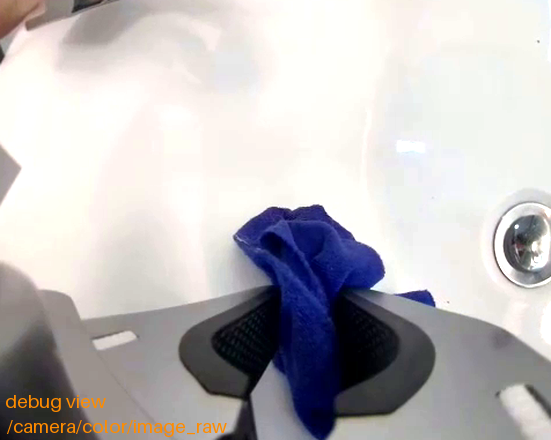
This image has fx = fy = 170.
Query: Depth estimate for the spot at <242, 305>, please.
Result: 8.0 centimetres.
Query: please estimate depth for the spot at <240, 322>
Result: 7.1 centimetres.
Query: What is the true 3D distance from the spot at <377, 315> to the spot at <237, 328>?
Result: 5.8 centimetres.
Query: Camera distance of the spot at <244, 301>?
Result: 8.5 centimetres.
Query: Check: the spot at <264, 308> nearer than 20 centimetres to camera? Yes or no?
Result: Yes.
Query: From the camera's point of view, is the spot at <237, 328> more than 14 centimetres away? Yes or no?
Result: No.
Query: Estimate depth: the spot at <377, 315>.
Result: 5.8 centimetres.
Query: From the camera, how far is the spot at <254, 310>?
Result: 7.8 centimetres.
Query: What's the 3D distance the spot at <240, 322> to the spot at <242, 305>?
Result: 1.0 centimetres.
